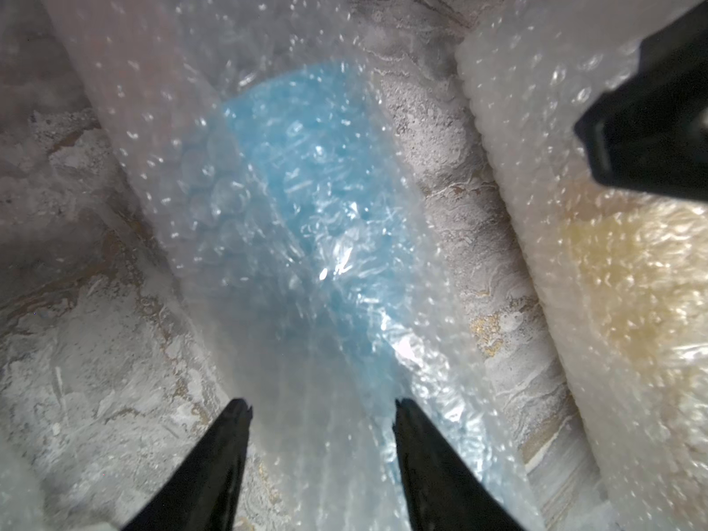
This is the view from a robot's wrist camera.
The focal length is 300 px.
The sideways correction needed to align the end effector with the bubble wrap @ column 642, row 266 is fourteen centimetres right.
